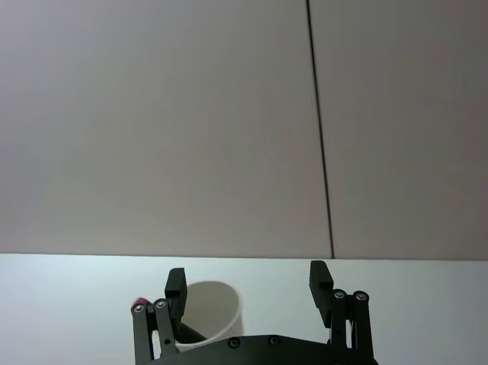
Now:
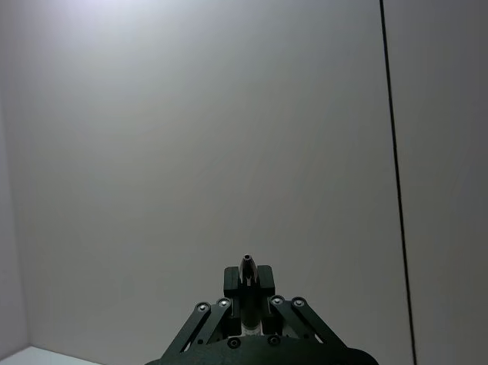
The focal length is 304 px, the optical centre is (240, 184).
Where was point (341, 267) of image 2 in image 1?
[247, 108]
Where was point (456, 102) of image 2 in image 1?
out of view
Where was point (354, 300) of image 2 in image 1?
[263, 139]
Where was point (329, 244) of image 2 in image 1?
[234, 85]
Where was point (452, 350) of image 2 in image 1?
[349, 169]
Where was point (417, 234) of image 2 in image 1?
[319, 58]
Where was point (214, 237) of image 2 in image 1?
[113, 98]
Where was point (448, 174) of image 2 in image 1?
out of view
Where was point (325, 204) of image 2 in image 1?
[225, 37]
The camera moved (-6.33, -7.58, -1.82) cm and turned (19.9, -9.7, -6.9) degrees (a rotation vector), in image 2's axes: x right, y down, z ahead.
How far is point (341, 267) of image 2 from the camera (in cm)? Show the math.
Same point in image 1: (247, 108)
Lens distortion: small
With the camera's turn undone = (247, 108) rotated by (-19.9, 9.7, 6.9) degrees = (302, 219)
Parallax in y = 219 − 267 = -48 px
Pixels from centre = 219 − 184 = 35 px
Depth = (focal length × move down − pixels from centre × move ahead) / parallax = (304 × (-7.58) − 35 × (-1.82)) / (-48) = (-2304.32 − (-63.7)) / (-48) = -2240.62 / (-48) = 46.7 cm
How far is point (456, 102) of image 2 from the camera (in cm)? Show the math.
Same point in image 1: out of view, so can't triangulate
Depth ≈ 37.4 cm
